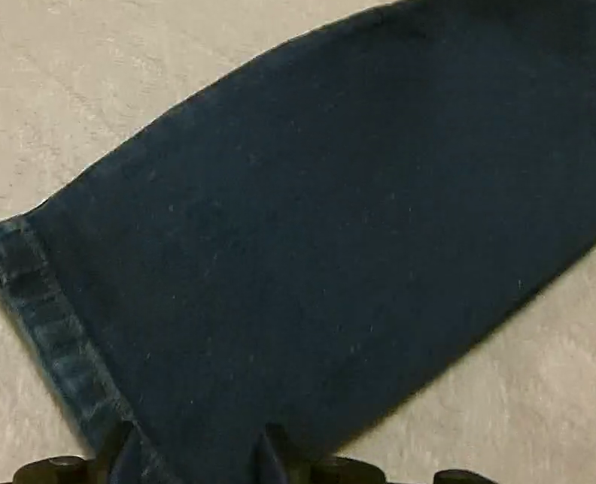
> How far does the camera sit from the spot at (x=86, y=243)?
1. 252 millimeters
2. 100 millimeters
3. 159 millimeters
3
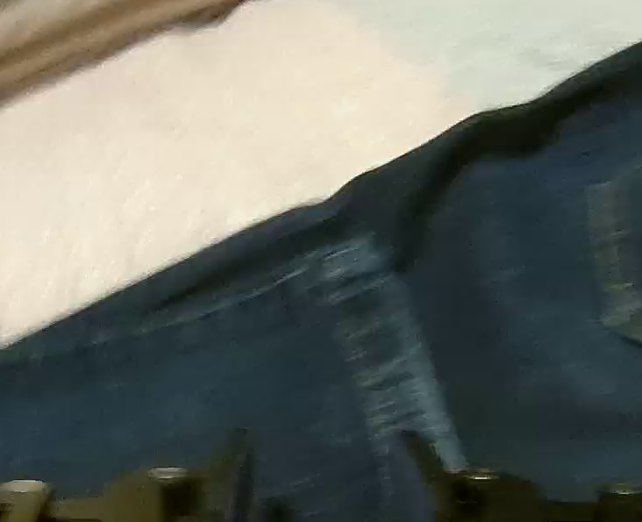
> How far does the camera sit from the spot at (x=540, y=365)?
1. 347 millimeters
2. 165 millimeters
2
